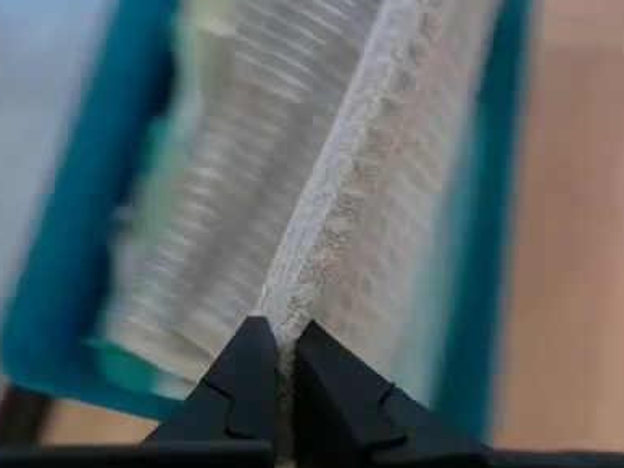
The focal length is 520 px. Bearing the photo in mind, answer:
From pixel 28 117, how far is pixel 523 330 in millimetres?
1313

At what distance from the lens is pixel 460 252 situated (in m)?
0.209

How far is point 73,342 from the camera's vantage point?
0.217 metres

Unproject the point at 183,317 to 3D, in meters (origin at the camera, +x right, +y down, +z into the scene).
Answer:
(-0.045, 0.029, 0.177)

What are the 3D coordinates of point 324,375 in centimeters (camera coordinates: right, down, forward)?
(0.2, 2.1, 7.9)

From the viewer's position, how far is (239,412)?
65mm

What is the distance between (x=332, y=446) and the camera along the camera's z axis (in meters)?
0.072

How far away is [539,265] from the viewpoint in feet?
0.804

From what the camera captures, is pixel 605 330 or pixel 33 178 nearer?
pixel 605 330

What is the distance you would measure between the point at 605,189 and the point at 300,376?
21.8cm

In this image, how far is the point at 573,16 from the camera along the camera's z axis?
0.932ft

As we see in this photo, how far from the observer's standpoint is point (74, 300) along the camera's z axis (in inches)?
8.66

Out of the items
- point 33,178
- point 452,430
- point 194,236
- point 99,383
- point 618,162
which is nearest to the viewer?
point 452,430

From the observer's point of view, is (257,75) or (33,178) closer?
(257,75)

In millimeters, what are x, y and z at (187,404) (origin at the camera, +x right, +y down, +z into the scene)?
(-16, 22, 66)

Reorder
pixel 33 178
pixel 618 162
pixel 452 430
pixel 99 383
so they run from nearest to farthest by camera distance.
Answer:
pixel 452 430 → pixel 99 383 → pixel 618 162 → pixel 33 178

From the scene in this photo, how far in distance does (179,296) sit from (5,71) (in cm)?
139.6

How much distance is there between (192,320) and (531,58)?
214mm

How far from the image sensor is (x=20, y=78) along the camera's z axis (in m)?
1.261

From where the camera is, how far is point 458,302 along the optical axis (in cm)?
20.3

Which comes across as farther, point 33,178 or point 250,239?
point 33,178

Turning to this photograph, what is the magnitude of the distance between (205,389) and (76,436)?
0.203 m

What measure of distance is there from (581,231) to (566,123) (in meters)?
0.054
